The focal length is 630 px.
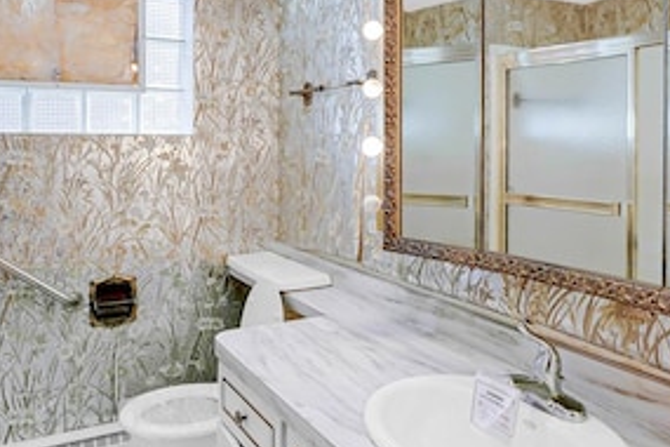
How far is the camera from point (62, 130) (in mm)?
2319

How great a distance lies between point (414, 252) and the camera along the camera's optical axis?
64.8 inches

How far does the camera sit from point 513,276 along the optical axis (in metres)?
1.40

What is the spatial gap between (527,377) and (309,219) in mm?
1319

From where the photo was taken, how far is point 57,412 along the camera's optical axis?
92.8 inches

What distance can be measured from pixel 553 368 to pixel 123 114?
6.31ft

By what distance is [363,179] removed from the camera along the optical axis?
2056 millimetres

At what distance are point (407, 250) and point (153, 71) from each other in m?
1.42

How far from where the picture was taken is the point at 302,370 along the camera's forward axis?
139cm

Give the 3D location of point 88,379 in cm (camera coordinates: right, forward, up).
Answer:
(-93, 240, -58)

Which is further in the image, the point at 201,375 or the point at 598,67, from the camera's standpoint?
the point at 201,375

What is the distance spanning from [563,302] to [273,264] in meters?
1.28

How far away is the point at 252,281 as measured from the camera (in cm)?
229

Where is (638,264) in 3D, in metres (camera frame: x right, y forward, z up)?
(0.53, 1.14, -0.07)

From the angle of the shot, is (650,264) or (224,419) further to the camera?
(224,419)

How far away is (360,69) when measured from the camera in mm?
2040

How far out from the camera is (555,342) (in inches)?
51.9

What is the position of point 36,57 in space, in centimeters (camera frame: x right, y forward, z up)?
(-109, 225, 61)

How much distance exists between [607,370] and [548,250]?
0.25 metres

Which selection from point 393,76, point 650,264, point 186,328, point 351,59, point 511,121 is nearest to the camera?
point 650,264

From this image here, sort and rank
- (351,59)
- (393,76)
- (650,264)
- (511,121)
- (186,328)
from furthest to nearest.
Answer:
(186,328), (351,59), (393,76), (511,121), (650,264)

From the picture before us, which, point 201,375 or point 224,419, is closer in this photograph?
point 224,419

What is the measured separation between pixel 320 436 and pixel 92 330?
1.57 m
